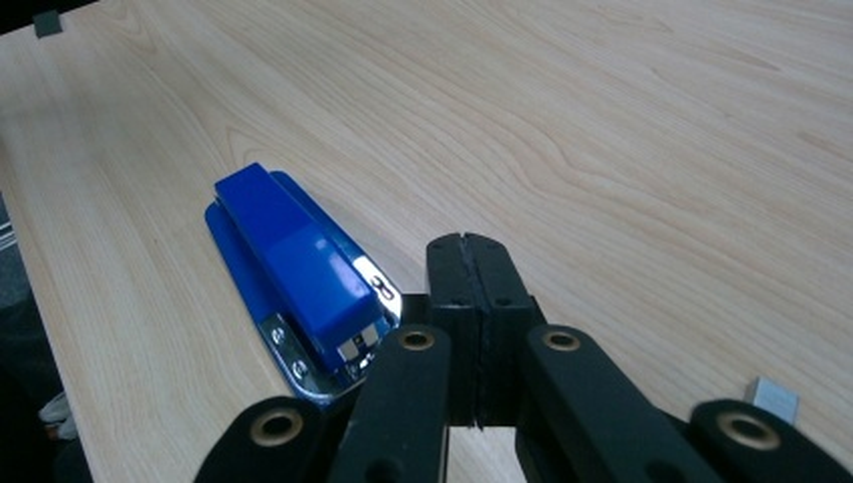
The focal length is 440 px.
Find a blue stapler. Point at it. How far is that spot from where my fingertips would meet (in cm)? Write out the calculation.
Where the fingertips would meet: pixel (460, 266), depth ~ 11.2 cm
Blue stapler: pixel (320, 296), depth ~ 13.5 cm
Forward = object depth - fingertip depth = 13.5 - 11.2 = 2.3 cm
Right of the fingertips ~ -4.1 cm
Down from the fingertips ~ 1.1 cm
Total distance = sqrt(forward**2 + right**2 + down**2) = sqrt(2.3**2 + (-4.1)**2 + 1.1**2) = 4.8 cm
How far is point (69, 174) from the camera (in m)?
0.267
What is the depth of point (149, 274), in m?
0.215
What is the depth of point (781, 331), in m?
0.172
